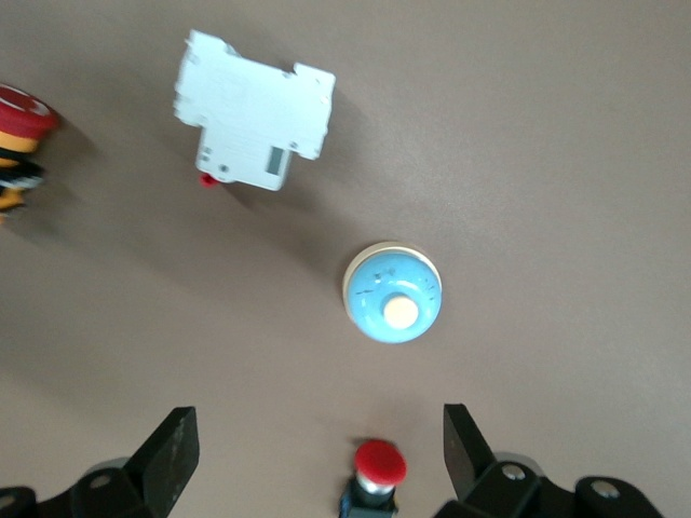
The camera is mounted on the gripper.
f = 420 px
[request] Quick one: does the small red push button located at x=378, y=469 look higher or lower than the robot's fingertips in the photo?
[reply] The small red push button located at x=378, y=469 is lower in the photo.
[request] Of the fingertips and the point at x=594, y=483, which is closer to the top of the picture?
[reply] The fingertips are nearer the top of the picture than the point at x=594, y=483.
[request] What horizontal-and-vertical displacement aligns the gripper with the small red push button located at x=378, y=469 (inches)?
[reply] Lining the jaws up with the small red push button located at x=378, y=469 requires a translation of 1.3 inches to the right and 4.0 inches down.
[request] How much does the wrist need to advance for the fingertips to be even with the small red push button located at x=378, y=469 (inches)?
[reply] The axial distance from the jaws to the small red push button located at x=378, y=469 is 4.6 inches.
